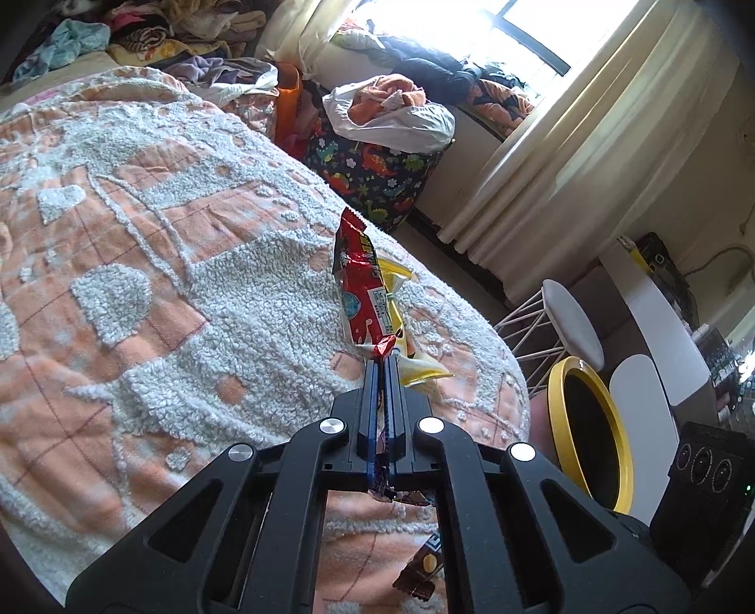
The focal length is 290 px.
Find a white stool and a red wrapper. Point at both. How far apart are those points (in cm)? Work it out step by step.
White stool: at (551, 308), depth ≈ 71.7 cm
Red wrapper: at (355, 263), depth ≈ 15.6 cm
Difference across the image ≈ 50.8 cm
Depth difference = 71.7 − 15.6 = 56.1 cm
Distance = √(difference across the image² + depth difference²) = √(50.8² + 56.1²) = 75.7 cm
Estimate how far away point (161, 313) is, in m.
0.125
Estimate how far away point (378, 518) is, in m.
0.125
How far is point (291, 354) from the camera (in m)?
0.162
